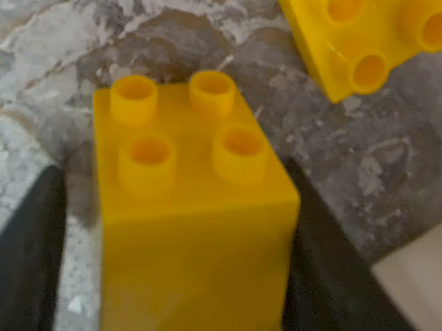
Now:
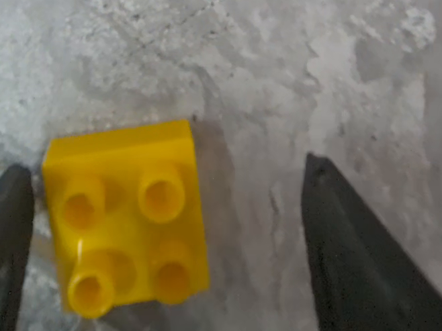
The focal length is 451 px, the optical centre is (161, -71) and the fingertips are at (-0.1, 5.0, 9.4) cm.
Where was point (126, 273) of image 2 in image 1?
[395, 36]
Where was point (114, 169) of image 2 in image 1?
out of view
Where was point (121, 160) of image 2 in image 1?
out of view
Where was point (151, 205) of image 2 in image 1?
out of view
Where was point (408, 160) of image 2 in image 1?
out of view
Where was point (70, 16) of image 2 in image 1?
out of view
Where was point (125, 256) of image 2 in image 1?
[388, 25]
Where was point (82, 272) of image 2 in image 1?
[357, 54]
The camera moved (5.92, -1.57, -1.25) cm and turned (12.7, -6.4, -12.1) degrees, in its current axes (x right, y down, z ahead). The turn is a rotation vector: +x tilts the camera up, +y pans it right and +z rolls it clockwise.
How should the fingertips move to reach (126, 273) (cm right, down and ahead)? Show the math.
Same point in image 1: (395, 36)
Lens distortion: small
Corrected for the turn = (395, 36) rotated by (-12.7, 6.4, 12.1) degrees = (446, 224)
Shift in x = 446 − 126 = 320 px
Pixels from centre = 446 − 161 = 285 px
Depth = (focal length × move right − pixels from centre × move ahead) / shift = (451 × 5.92 − 285 × (-1.25)) / 320 = (2669.92 − (-356.25)) / 320 = 3026.17 / 320 = 9.5 cm
Right of the camera ≈ -0.7 cm
Down from the camera ≈ 6.8 cm
Offset = (right, down, depth) − fingertips = (-0.7, 6.8, 9.5) − (-0.1, 5.0, 9.4) = (-0.6, 1.8, 0.1) cm
Would closing now pinch that exact spot? maybe
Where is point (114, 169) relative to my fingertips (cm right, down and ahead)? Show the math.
Same point in image 1: out of view, so can't triangulate
Estimated depth ≈ 9.3 cm
Right of the camera ≈ -1.0 cm
Down from the camera ≈ 4.6 cm
Offset = (right, down, depth) − fingertips = (-1.0, 4.6, 9.3) − (-0.1, 5.0, 9.4) = (-0.9, -0.4, -0.1) cm
Would closing now pinch that exact spot? yes
